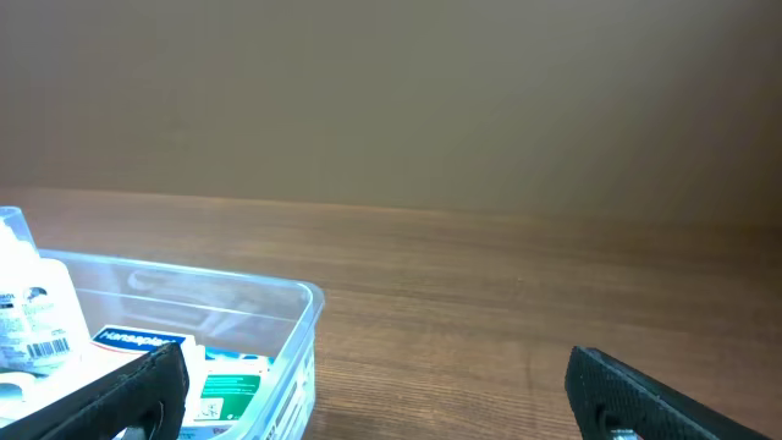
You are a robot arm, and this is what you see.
From the wrist camera, does the bottle show up left or right of the gripper? Answer: left
How far should I advance the hand so its fingertips are level with the container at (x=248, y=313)? Answer: approx. 174 mm
Left or right of the gripper: the container? Answer: left
Is the bottle still farther away than 80 mm along the line the tool tip is pointing? Return a boolean. Answer: true
